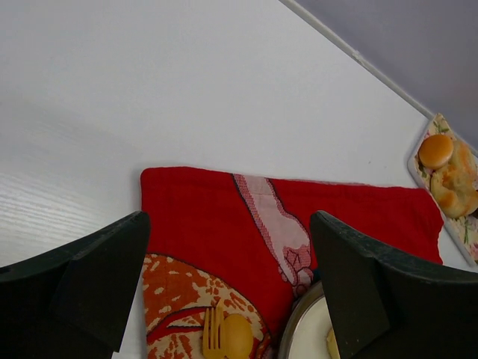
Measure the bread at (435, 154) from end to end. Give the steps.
Actual size ≈ 7.2 cm
Opposite edges: (435, 134), (435, 169)
Apparent size = 169 − 134 = 35 px
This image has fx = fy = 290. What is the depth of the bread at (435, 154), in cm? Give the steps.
Depth = focal length × actual size ÷ apparent size = 290 × 7.2 ÷ 35 = 59.7 cm
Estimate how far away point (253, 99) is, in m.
0.40
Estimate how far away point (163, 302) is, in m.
0.28
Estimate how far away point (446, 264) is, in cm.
56.5
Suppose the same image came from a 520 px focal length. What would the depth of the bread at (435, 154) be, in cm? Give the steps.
Depth = focal length × actual size ÷ apparent size = 520 × 7.2 ÷ 35 = 107.0 cm
